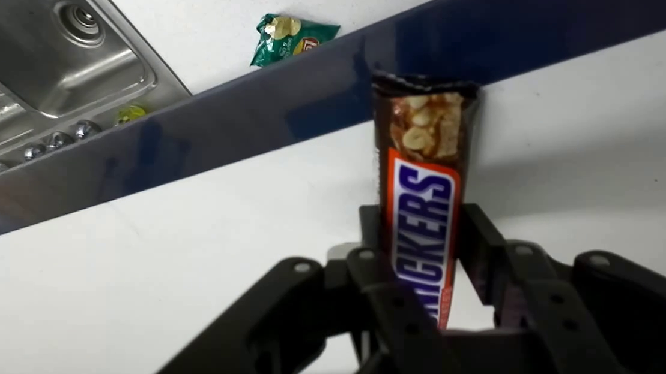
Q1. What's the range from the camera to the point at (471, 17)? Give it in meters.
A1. Somewhere near 0.172 meters.

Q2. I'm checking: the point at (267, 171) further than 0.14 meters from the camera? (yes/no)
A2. yes

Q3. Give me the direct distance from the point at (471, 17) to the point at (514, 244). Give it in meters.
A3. About 0.095 meters apart.

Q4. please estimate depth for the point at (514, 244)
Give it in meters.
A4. That's 0.129 meters.

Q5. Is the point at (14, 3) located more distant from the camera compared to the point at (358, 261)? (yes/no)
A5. yes

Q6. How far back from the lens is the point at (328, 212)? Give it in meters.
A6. It's about 0.198 meters away.

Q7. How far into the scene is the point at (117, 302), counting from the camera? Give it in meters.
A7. The camera is 0.287 meters from the point at (117, 302).

